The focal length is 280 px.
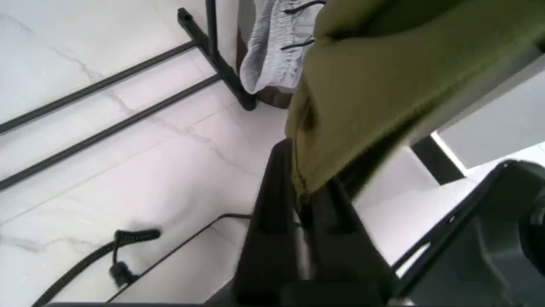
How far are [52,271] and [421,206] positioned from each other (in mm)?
951

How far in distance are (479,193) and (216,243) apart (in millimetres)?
373

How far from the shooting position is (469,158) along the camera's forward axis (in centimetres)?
70.5

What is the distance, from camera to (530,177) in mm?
273

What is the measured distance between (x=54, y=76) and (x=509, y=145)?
1.177m

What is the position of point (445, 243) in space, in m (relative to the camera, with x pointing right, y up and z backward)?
(0.162, -0.083, -0.255)

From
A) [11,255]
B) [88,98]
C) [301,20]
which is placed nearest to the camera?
[301,20]

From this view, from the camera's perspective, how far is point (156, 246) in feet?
2.132

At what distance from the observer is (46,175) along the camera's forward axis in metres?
0.678

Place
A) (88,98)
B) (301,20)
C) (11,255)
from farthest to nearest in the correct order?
(88,98) > (11,255) > (301,20)

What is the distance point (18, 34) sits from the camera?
2.609 ft

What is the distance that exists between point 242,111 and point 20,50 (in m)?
0.659

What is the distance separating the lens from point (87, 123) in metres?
0.738

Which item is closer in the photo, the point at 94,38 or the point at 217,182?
the point at 217,182

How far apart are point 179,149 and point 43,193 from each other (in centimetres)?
33.7

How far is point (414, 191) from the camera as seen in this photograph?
2.638 feet

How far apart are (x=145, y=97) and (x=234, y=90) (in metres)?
0.257

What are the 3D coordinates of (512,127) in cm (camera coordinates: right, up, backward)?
(51.1, 5.8, -58.3)

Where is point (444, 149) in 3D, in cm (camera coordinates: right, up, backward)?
(46.5, 1.4, -74.2)

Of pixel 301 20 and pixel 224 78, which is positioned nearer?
pixel 301 20

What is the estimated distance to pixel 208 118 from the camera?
789mm

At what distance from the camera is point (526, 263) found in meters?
0.244
